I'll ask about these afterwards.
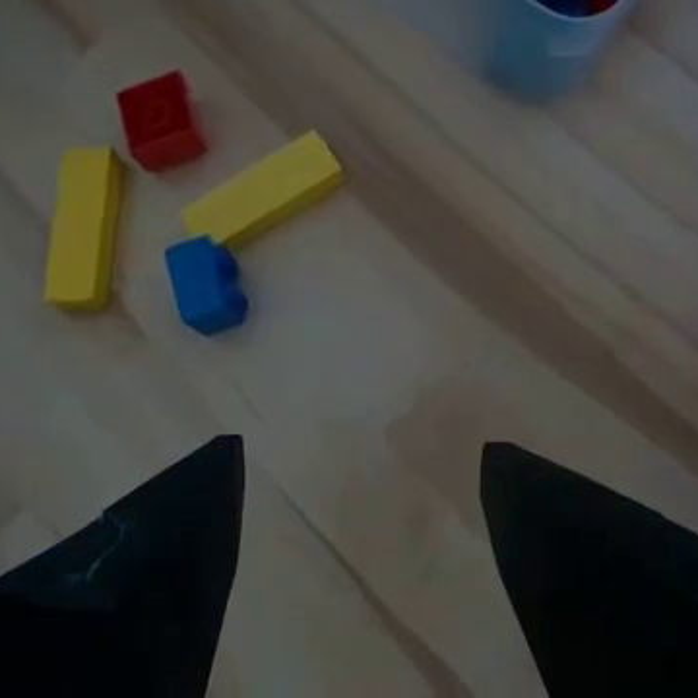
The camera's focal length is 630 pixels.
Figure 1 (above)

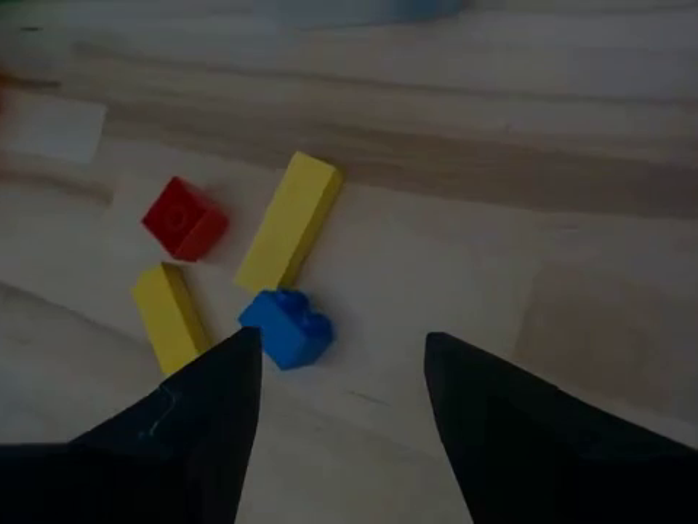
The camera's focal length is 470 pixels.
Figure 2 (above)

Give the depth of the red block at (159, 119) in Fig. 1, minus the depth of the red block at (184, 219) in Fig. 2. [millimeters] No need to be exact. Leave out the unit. 39
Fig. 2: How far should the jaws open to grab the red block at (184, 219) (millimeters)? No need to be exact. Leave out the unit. 39
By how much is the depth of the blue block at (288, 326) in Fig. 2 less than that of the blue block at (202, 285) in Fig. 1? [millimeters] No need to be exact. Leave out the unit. 51
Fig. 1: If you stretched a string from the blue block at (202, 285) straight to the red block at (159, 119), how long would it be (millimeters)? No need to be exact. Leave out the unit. 87
